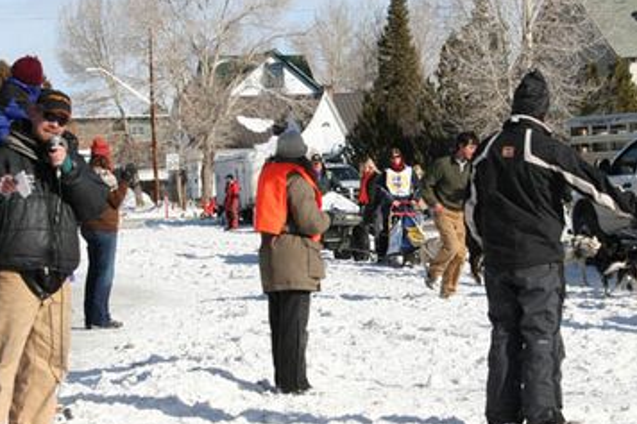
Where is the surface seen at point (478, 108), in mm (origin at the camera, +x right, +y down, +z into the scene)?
(5530, -3589, 43724)

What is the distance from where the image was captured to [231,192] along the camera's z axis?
117ft

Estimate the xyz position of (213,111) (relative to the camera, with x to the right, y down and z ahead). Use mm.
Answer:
(-5525, -5306, 67916)

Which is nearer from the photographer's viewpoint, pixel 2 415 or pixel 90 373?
pixel 2 415

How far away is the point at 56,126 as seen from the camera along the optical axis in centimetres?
650

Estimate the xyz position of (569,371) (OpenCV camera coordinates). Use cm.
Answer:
(189, 120, 947)

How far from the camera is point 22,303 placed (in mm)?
6459

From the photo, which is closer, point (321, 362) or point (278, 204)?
point (278, 204)

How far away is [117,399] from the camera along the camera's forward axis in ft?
28.2

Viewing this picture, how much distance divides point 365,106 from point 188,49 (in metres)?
14.7

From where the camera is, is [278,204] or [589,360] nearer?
[278,204]

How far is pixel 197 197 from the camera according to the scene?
73805mm

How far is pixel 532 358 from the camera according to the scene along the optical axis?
6.62 meters

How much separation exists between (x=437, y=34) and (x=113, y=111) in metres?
26.7

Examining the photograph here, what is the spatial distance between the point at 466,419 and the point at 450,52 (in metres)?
37.7

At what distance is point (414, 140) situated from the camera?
174ft

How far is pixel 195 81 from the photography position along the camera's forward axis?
224 ft

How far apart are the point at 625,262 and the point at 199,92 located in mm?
55273

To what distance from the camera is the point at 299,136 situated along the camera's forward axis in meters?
8.29

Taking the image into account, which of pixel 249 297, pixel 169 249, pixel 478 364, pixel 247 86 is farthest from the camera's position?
pixel 247 86

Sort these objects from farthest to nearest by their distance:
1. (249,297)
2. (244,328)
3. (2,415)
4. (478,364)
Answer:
(249,297) → (244,328) → (478,364) → (2,415)

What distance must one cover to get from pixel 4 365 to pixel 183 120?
62692 mm

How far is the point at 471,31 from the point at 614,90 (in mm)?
5297
